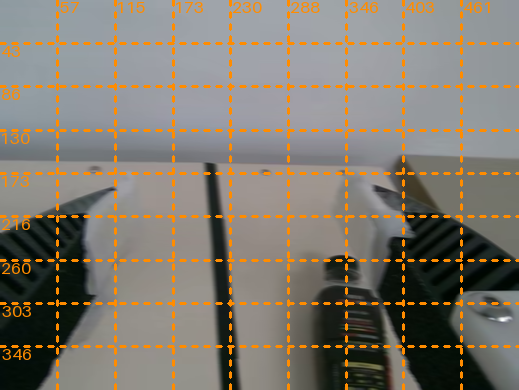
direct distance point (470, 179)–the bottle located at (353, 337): 18.2 in
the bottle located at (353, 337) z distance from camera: 11.3 in
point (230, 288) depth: 14.5 in
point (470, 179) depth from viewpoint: 23.3 in
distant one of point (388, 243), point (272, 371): point (272, 371)
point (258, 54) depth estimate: 17.5 in
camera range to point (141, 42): 16.1 in
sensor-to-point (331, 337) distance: 11.4 in
